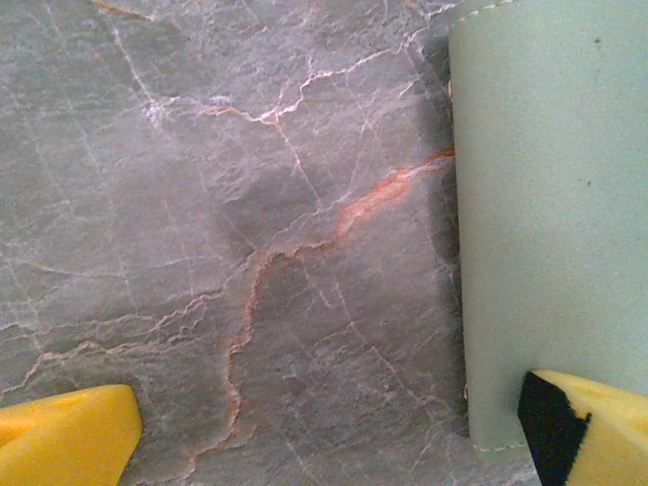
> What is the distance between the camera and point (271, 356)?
9.7 cm.
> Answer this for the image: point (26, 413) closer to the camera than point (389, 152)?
Yes.
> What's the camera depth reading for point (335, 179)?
9.5 cm.
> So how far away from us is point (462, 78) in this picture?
8.3 cm.
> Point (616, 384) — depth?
9.2 cm.
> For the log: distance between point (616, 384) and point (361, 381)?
5.9 cm.
